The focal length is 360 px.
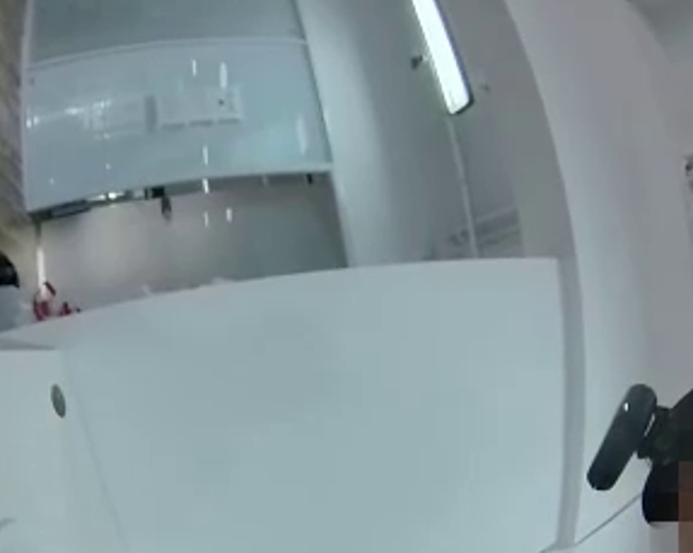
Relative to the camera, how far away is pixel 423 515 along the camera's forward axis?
2.846 ft

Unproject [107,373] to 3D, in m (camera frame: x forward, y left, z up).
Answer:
(0.650, 0.498, -0.172)

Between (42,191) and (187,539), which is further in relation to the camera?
(42,191)

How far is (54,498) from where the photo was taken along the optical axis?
37.8 cm

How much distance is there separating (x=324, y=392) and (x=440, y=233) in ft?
8.731

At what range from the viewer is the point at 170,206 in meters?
3.062

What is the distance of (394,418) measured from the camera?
88.1cm

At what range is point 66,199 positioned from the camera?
2.575 meters

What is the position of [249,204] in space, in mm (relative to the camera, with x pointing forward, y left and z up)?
(3307, 838, 666)

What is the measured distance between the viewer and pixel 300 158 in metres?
3.336

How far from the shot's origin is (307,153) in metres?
3.369

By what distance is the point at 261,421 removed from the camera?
0.752 meters

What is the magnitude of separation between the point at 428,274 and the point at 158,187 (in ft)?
8.948

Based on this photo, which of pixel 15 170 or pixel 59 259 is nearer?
pixel 15 170

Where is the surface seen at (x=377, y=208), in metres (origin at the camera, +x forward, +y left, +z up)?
(3.366, -0.275, 0.597)

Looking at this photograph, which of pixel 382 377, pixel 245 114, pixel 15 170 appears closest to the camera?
pixel 382 377

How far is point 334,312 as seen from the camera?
34.27 inches

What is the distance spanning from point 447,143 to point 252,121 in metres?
1.626

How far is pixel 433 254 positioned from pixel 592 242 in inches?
83.53

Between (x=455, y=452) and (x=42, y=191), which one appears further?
(x=42, y=191)

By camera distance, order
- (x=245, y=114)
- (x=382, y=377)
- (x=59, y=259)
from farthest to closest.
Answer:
1. (x=245, y=114)
2. (x=59, y=259)
3. (x=382, y=377)

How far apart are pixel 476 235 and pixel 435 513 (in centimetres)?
234.3

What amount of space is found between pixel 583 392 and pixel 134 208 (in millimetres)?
3342
